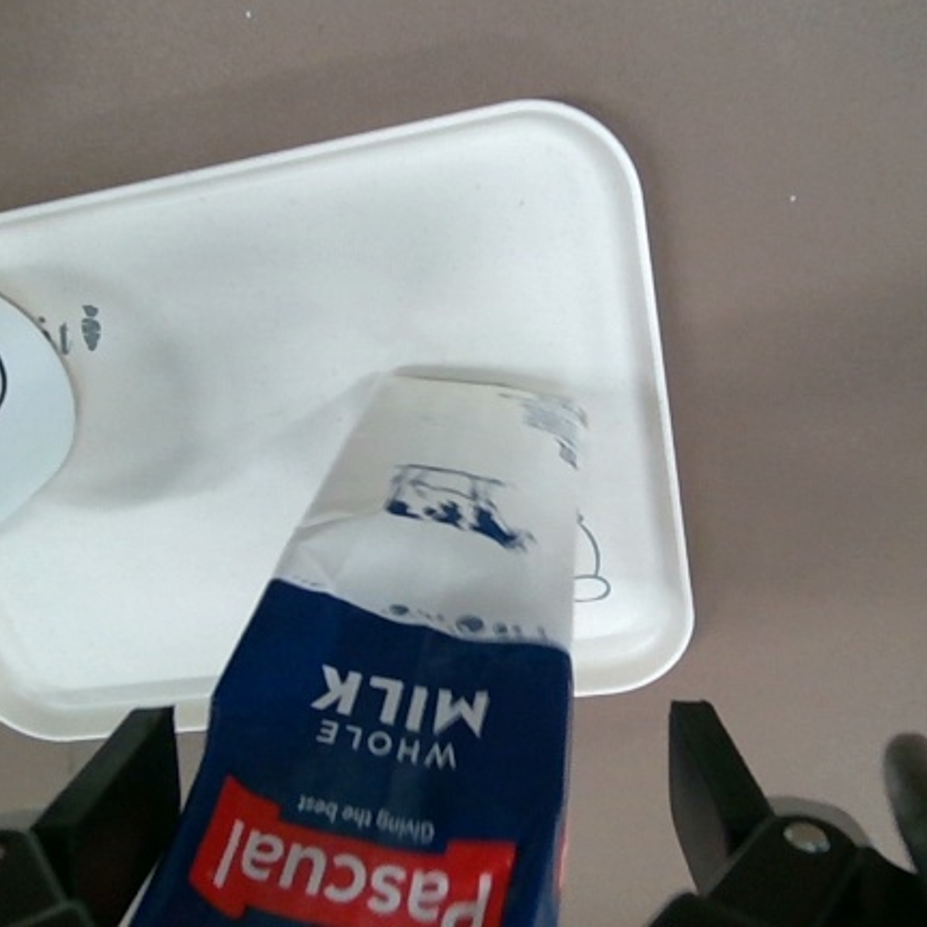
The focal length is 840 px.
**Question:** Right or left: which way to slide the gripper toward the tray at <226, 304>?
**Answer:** left

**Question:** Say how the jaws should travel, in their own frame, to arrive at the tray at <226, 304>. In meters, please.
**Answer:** left 0.073 m, up 0.083 m and forward 0.128 m

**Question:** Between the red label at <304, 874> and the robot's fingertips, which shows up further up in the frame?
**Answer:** the robot's fingertips

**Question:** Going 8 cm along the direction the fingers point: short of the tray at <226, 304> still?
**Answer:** yes

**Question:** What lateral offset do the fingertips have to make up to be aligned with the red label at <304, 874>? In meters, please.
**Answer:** left 0.016 m

